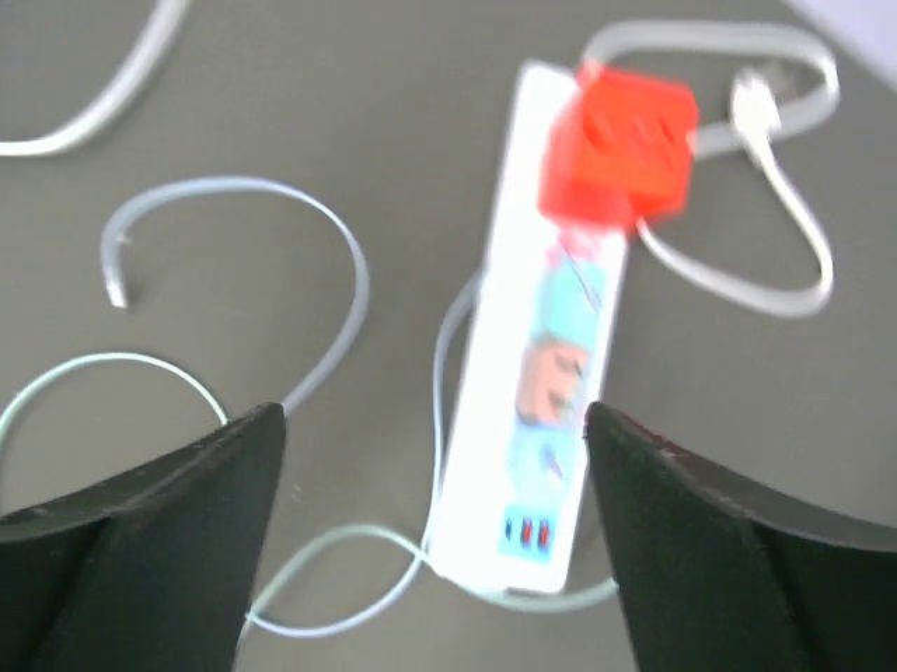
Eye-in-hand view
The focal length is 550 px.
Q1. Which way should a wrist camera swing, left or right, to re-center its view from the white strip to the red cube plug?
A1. right

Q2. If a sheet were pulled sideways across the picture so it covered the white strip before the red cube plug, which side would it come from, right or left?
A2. left

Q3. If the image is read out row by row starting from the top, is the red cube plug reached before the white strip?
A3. yes

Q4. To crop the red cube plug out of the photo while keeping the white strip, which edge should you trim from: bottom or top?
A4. top

